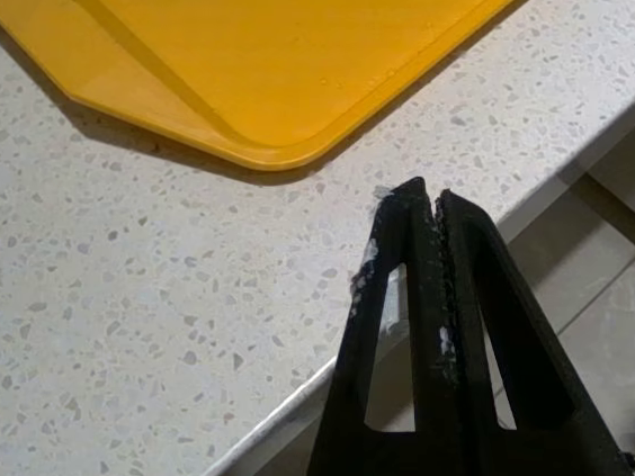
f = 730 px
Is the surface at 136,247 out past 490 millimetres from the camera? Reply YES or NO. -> NO
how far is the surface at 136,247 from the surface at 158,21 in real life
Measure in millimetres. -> 96 millimetres
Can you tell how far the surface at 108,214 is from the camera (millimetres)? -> 262 millimetres
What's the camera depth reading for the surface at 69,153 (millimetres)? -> 274 millimetres
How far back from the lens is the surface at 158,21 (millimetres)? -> 293 millimetres
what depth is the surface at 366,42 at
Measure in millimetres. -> 283 millimetres
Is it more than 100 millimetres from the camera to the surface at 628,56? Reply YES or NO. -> YES
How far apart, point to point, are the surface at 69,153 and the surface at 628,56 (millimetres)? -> 214 millimetres
